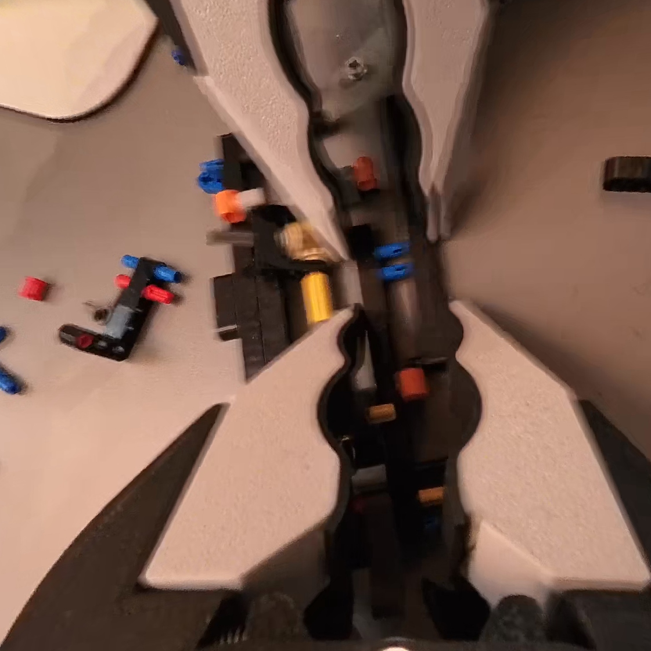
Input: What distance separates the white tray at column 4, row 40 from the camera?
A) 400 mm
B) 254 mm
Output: B
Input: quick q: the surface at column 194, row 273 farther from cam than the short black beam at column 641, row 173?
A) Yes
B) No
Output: A
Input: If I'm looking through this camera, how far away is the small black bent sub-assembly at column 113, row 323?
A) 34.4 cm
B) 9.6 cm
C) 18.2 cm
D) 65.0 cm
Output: C
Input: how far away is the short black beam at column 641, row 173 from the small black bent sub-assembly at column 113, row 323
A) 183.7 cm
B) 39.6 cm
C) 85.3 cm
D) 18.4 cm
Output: D
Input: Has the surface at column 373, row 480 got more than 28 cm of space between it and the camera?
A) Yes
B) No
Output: B
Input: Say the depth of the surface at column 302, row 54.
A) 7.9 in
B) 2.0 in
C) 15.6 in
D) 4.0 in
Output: A
